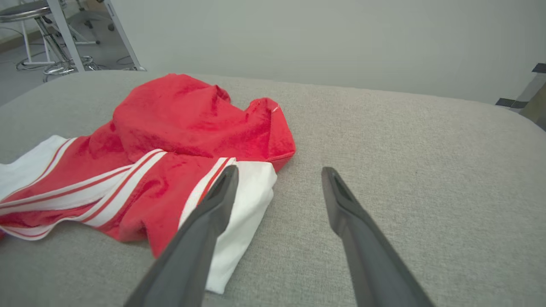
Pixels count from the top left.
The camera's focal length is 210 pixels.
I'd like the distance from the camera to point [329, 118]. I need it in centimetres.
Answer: Depth: 30.9 cm.
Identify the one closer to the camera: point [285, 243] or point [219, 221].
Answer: Point [219, 221] is closest.
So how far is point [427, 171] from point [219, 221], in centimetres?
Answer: About 25.3 cm, straight-line.
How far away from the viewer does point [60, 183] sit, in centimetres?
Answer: Approximately 22.5 cm.
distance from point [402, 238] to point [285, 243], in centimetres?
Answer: That's roughly 10.5 cm.
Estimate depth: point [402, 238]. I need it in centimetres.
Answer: Approximately 18.5 cm.
